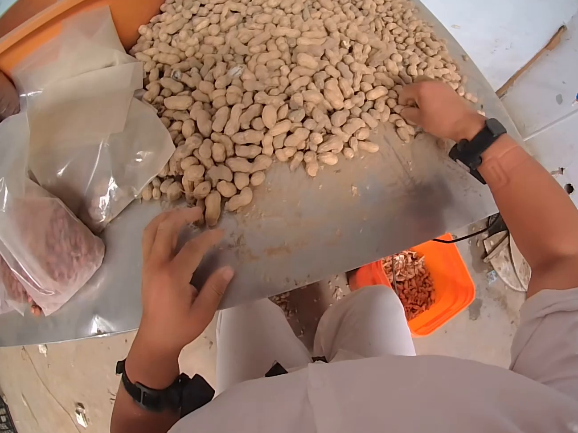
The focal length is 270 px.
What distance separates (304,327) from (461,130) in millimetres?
915

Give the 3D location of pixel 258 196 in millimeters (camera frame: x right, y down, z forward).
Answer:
(-37, -23, 323)

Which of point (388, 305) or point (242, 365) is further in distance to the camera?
point (388, 305)

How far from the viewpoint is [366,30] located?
432mm

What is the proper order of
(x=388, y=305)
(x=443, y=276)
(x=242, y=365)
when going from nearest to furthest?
(x=242, y=365), (x=388, y=305), (x=443, y=276)

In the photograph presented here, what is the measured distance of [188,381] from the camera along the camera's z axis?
25.0 cm

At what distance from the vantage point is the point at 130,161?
291mm

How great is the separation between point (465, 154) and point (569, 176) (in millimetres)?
1752

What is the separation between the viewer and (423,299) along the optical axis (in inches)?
36.87

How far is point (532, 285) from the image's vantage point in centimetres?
20.9

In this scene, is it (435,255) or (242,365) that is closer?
(242,365)

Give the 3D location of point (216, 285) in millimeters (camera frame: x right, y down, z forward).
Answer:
(-72, 65, 253)

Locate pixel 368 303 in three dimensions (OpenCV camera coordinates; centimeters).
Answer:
(17.3, 19.9, 57.3)

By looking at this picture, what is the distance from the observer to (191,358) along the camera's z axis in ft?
2.892

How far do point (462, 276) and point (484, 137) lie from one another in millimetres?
728

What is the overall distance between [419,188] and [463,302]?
697 mm

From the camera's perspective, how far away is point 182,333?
23.0cm

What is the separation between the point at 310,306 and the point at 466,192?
2.642 feet

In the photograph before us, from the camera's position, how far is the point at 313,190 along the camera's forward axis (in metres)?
0.329

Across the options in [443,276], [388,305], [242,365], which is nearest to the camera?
[242,365]

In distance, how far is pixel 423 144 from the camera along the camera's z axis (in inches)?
14.45

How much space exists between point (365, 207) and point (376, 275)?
51.0 cm

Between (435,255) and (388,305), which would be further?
(435,255)
